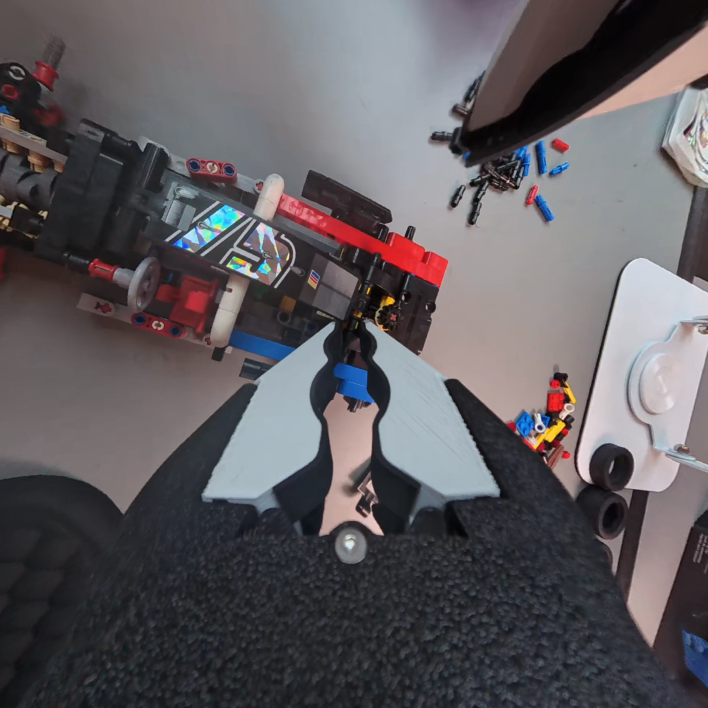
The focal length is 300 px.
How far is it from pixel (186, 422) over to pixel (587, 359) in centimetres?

33.9

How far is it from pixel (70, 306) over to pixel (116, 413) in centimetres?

6.0

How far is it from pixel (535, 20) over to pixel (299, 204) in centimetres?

9.8

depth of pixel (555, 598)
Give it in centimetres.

4.6

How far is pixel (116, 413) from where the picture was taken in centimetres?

16.3

